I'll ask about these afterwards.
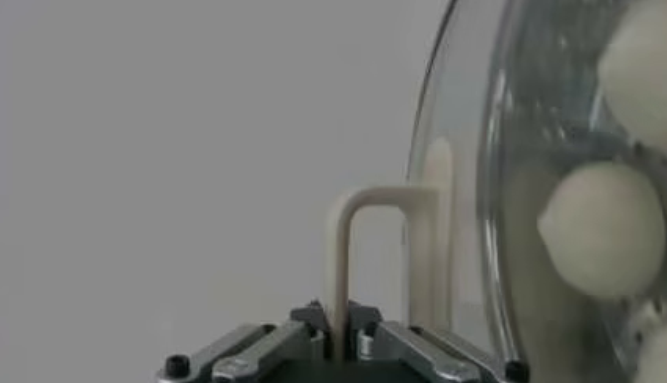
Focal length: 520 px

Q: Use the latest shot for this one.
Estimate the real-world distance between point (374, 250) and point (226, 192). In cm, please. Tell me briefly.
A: 16.0 centimeters or so.
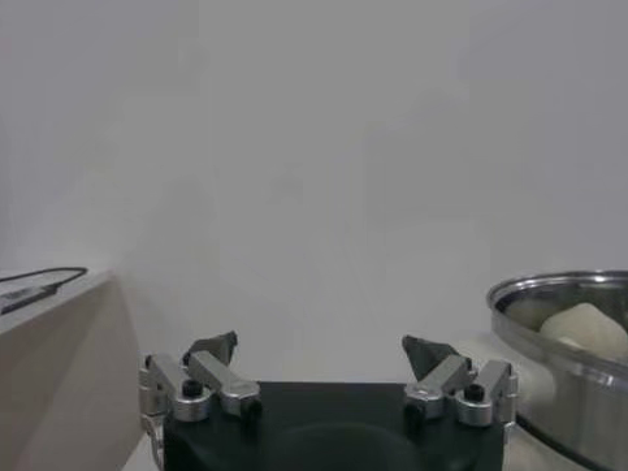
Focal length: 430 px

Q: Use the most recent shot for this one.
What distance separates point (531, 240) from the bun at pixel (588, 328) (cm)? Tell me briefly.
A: Close to 26.4 centimeters.
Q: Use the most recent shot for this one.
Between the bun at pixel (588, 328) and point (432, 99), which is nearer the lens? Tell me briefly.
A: Closer: the bun at pixel (588, 328)
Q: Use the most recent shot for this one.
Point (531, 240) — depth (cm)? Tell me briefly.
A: Roughly 64.3 centimeters from the viewpoint.
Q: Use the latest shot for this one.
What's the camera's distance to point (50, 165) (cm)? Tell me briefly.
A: Maybe 63.5 centimeters.
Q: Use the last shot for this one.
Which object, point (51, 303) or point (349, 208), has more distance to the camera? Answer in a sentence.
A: Point (349, 208) is farther.
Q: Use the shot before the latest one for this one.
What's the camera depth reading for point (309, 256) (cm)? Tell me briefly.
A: 51.9 centimeters, roughly.
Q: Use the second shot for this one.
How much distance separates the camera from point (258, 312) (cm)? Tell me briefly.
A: Somewhere near 66.4 centimeters.
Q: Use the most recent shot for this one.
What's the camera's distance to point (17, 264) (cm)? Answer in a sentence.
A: It's roughly 65.7 centimeters from the lens.
